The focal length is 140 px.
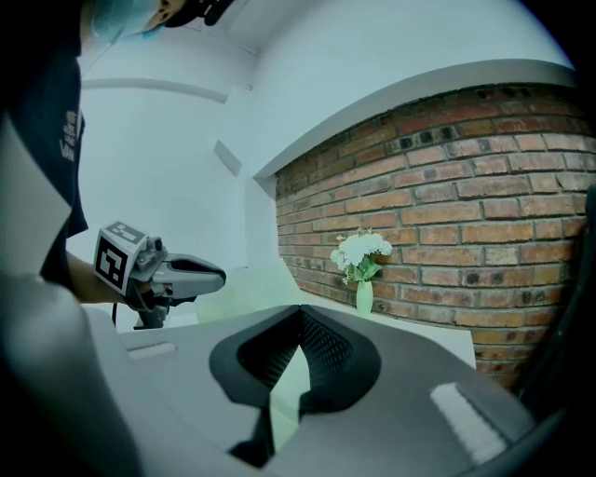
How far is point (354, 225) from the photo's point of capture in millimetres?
497

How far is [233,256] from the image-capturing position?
78.2cm

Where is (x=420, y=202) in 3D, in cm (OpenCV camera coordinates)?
(35.6, -10.0, 32.6)

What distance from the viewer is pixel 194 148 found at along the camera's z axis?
2.229ft

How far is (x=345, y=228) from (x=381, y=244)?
0.539 feet

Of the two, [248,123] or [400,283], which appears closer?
[400,283]

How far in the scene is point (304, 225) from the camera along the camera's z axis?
2.299 ft

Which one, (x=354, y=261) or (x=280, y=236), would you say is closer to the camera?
(x=354, y=261)

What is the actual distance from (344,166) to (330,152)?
108 millimetres

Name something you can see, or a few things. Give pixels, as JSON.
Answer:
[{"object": "folder", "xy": [284, 384]}]

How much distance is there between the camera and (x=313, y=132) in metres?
0.455

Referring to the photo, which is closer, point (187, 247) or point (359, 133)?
point (359, 133)

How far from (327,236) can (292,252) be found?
0.256 m

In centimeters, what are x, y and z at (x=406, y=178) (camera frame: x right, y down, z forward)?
(33.2, -18.0, 34.9)

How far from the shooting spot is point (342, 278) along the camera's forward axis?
0.541 meters

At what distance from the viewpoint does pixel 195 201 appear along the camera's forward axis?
0.684 meters

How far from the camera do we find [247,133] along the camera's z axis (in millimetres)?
773

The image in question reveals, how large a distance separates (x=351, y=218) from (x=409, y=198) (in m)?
0.209
